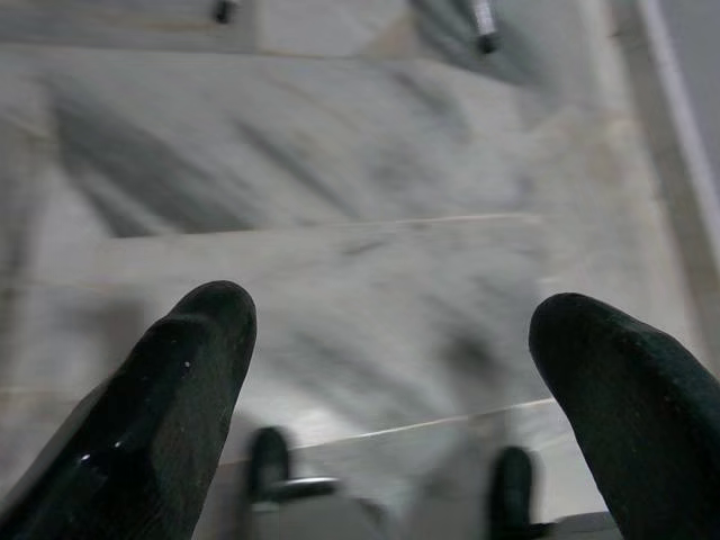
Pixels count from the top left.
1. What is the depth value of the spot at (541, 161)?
34.3 inches
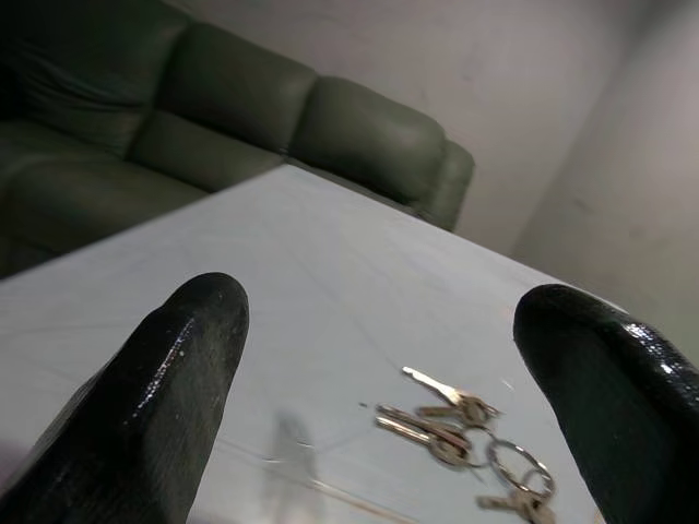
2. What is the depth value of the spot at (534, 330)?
3.7 inches
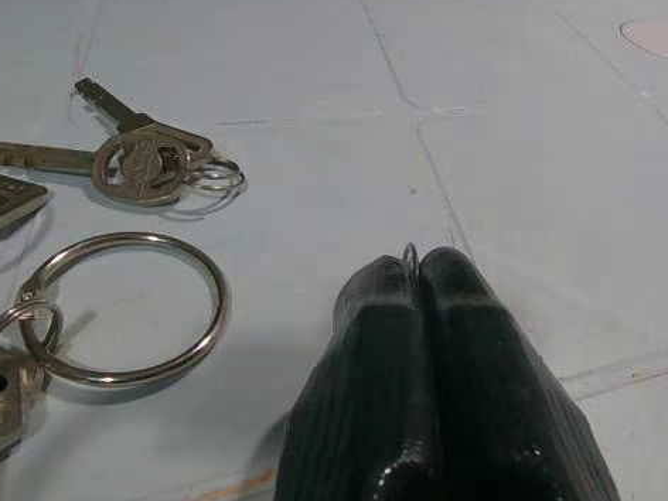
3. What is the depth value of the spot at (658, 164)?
7.5 inches
